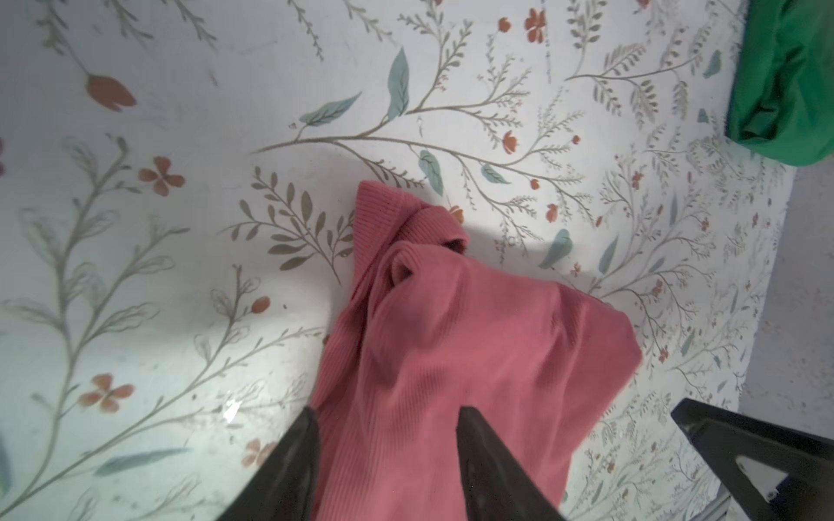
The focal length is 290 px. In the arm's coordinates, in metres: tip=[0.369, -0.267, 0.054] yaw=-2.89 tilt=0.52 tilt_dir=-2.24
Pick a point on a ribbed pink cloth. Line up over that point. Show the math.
Ribbed pink cloth: at (450, 333)
Where the gripper would land: (360, 375)
Gap right in the image ~ 0.035 m
Gap up in the image ~ 0.016 m
Image right, in the arm's axes = (cos(yaw), sin(yaw)) = (cos(-2.89), sin(-2.89)) = (-0.969, -0.249)
Image up, in the arm's axes = (-sin(yaw), cos(yaw)) = (0.249, -0.969)
Move = gap right * image right + gap up * image up = 0.035 * (-0.969, -0.249) + 0.016 * (0.249, -0.969) = (-0.030, -0.024) m
New position = tip + move = (0.369, -0.267) + (-0.030, -0.024) = (0.339, -0.291) m
Distance to move = sqrt((-0.030)**2 + (-0.024)**2) = 0.038 m
Lined up already (within 0.02 m)? 0.038 >= 0.02, so no
